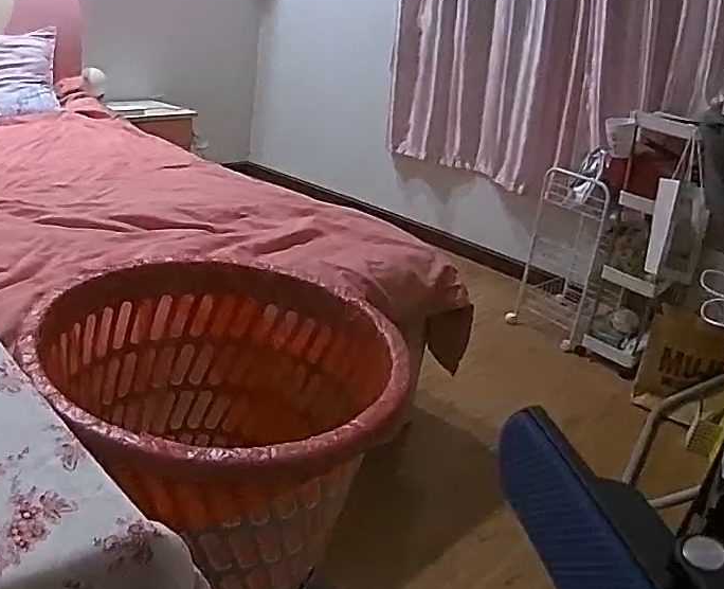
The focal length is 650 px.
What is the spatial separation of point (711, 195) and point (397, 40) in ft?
5.949

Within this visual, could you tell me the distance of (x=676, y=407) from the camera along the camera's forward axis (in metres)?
1.767

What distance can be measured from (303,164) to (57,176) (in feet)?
6.072

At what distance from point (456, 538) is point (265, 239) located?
2.359ft

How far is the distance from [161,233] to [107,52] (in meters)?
1.825

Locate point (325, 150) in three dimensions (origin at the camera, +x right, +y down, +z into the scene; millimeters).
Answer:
(-174, -712, 3211)

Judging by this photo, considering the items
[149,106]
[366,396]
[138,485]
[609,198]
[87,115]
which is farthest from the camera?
[149,106]

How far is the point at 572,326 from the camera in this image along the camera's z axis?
2.116m

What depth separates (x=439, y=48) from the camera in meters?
2.595

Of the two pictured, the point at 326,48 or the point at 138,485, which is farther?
the point at 326,48

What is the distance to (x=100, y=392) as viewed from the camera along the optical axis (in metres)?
0.515

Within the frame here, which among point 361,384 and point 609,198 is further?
point 609,198

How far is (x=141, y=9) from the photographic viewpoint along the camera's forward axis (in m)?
2.701

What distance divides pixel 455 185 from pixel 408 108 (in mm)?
395

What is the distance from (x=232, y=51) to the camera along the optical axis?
319.7 cm

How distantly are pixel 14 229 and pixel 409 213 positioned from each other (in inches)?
79.98

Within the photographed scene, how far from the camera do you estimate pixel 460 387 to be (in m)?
1.818

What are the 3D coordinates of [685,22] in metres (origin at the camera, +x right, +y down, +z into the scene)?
(1.172, -0.891, 1.946)

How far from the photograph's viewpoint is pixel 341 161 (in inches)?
124.45

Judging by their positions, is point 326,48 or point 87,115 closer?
point 87,115

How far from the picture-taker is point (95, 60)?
2.629 m

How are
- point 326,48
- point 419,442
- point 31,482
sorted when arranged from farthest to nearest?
point 326,48 → point 419,442 → point 31,482

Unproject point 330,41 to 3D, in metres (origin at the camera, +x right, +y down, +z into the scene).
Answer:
(-0.125, -1.223, 3.026)
